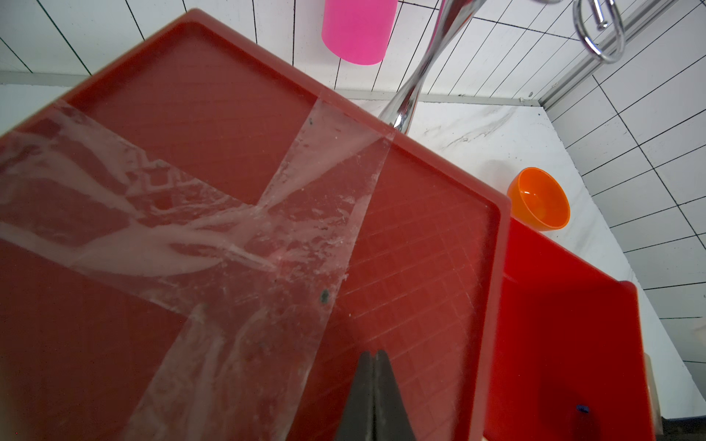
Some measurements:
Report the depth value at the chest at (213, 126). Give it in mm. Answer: 114
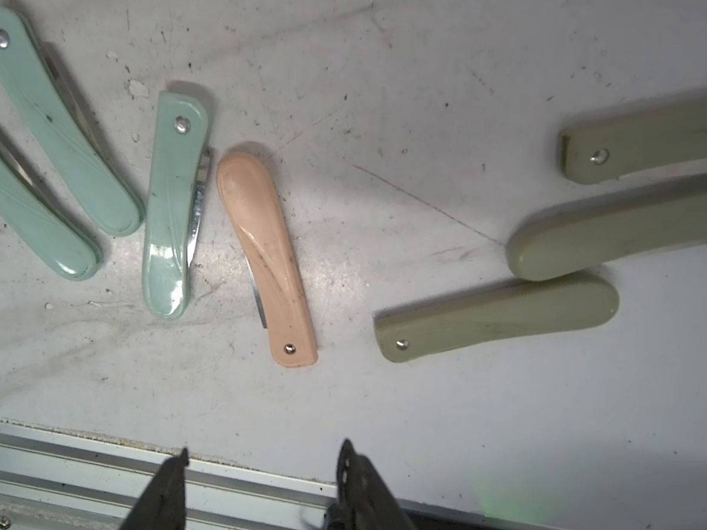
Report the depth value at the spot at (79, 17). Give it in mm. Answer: 138
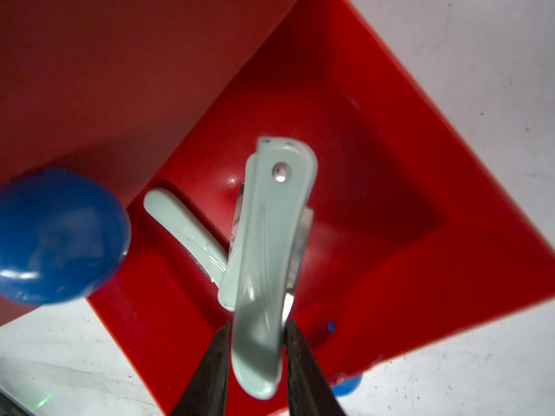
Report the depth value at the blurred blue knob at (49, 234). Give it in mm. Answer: 45
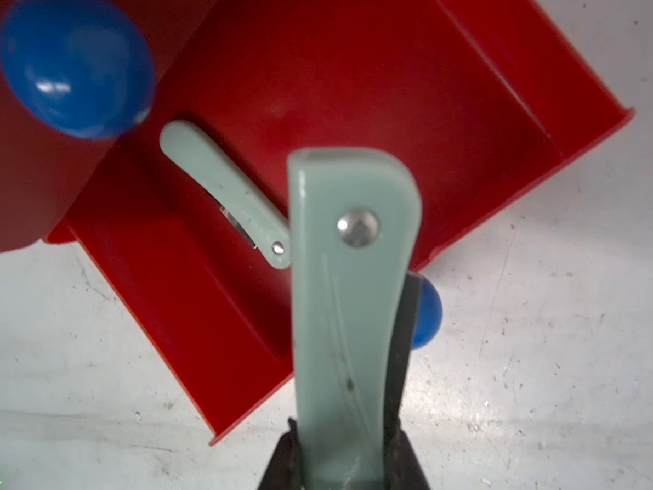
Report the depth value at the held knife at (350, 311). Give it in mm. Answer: 71
